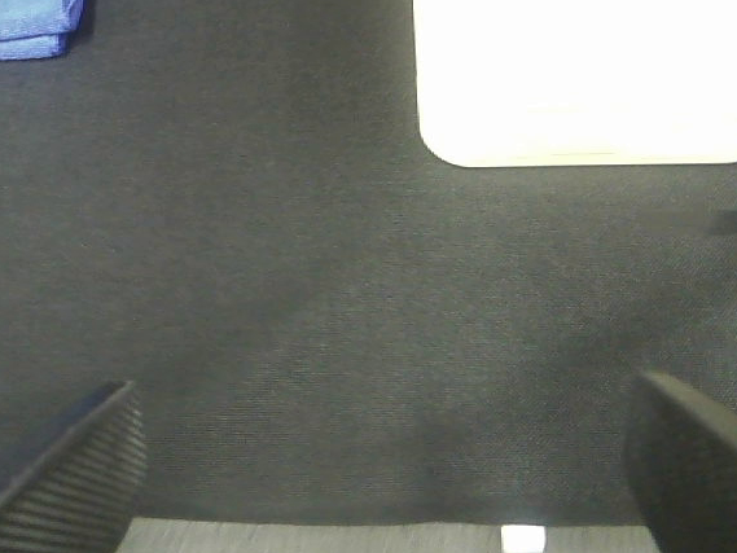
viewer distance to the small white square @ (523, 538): 12 in
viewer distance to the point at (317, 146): 16 in
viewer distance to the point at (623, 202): 15 in
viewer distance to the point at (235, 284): 14 in
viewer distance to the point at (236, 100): 16 in
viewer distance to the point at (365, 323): 14 in
